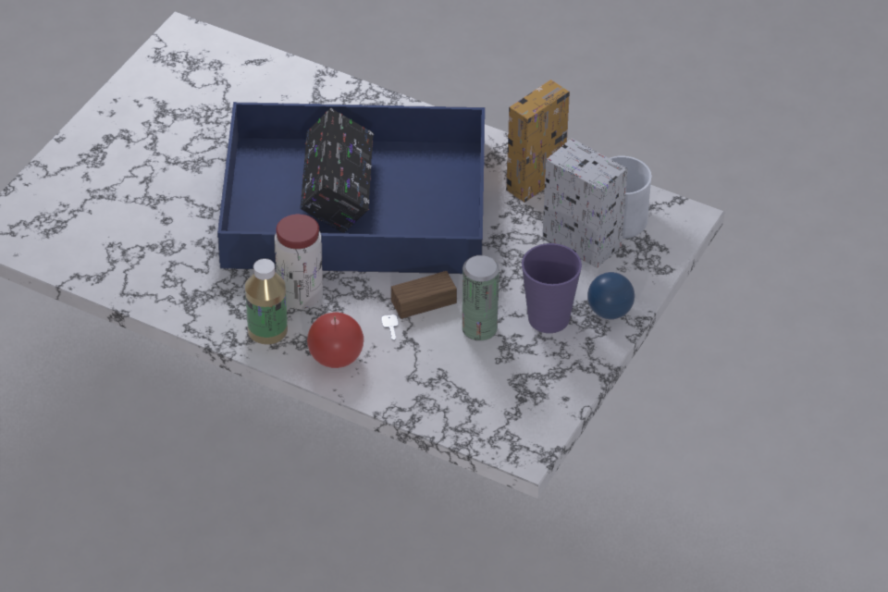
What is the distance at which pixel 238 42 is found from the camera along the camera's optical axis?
14.507 feet

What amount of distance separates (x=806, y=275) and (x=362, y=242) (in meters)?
1.375

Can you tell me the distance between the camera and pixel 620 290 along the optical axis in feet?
12.886

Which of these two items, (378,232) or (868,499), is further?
(868,499)

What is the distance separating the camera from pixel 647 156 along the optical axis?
533.4cm

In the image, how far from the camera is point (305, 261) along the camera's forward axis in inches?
153.90

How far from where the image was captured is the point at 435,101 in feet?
17.872

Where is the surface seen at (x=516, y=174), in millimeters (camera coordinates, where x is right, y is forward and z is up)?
(113, 4127, 190)

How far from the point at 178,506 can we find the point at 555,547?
2.199 ft

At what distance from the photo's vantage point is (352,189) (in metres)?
4.065

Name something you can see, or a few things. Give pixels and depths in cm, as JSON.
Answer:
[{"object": "block", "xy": [424, 294], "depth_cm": 396.3}, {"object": "box", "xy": [585, 202], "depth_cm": 397.8}]

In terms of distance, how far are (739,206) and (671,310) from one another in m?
0.325

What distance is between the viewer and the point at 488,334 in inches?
154.77

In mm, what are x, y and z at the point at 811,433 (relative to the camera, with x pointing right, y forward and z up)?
(668, 4814, -250)

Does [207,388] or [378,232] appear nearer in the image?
[378,232]

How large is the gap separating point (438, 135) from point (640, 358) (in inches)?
34.75

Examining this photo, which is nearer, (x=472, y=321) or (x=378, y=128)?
(x=472, y=321)

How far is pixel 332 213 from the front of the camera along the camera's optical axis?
13.338 ft
